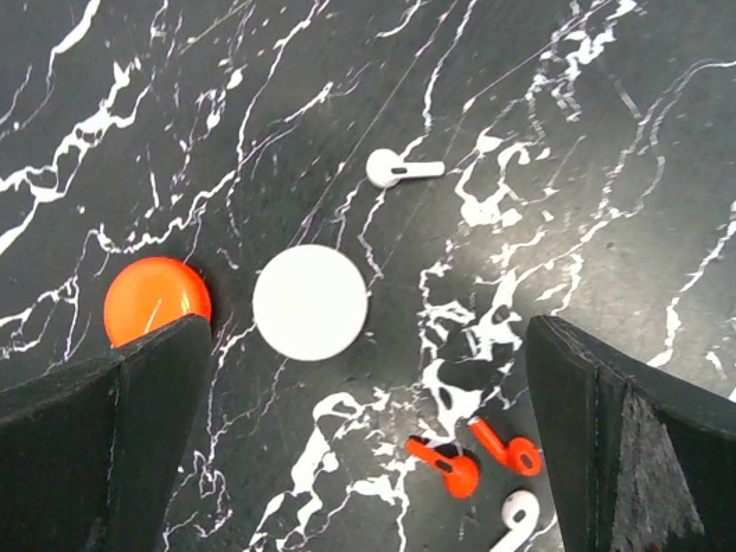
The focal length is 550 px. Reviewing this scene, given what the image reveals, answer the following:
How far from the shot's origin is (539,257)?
0.228 m

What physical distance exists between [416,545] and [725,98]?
228mm

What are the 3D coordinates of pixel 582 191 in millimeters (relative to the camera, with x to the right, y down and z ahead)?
(90, -36, 225)

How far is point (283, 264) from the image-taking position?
23.9cm

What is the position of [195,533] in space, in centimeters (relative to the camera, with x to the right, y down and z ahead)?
(-8.0, 11.9, 25.9)

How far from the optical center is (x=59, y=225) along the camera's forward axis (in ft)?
0.927

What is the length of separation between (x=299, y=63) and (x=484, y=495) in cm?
21.1

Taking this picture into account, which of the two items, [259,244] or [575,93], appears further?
[259,244]

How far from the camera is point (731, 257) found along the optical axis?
211 mm

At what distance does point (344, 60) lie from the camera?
9.89 inches

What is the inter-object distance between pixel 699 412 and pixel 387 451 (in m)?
0.176

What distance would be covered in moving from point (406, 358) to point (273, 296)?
6.3 centimetres

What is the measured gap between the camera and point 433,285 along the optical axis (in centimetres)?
23.8

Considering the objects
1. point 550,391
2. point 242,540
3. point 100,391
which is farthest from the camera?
point 242,540

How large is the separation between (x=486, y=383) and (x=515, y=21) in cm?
15.8

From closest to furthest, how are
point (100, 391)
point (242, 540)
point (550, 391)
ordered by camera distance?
point (100, 391) < point (550, 391) < point (242, 540)

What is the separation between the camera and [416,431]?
0.237 meters

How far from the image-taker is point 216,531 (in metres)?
0.257

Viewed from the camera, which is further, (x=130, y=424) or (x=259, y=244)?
(x=259, y=244)

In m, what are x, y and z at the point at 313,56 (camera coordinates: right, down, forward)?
(-0.025, -0.103, 0.255)

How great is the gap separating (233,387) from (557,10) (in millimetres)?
222

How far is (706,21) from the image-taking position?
216 millimetres

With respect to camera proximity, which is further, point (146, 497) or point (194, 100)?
point (194, 100)
